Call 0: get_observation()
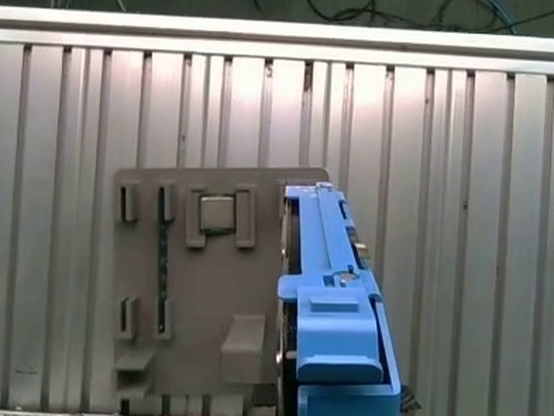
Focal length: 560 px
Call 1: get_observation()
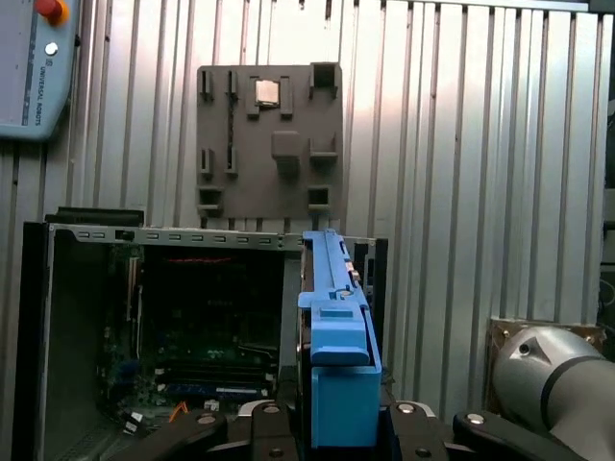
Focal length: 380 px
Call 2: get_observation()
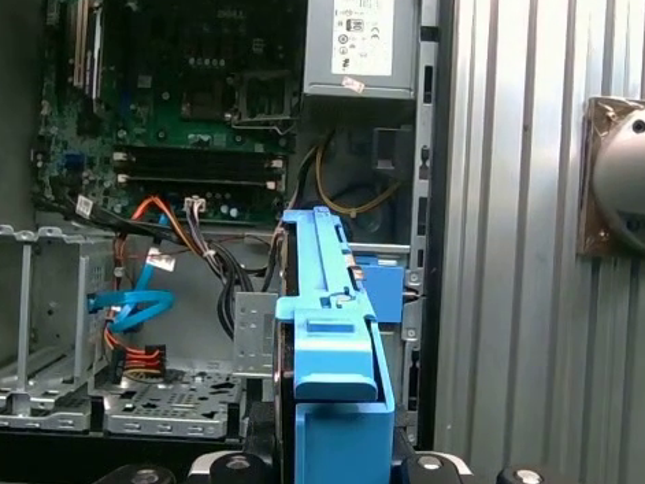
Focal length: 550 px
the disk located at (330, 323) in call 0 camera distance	11.8 centimetres
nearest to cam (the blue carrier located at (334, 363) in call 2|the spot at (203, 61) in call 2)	the blue carrier located at (334, 363) in call 2
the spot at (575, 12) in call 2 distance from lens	55.8 centimetres
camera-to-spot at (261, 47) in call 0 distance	54.3 centimetres
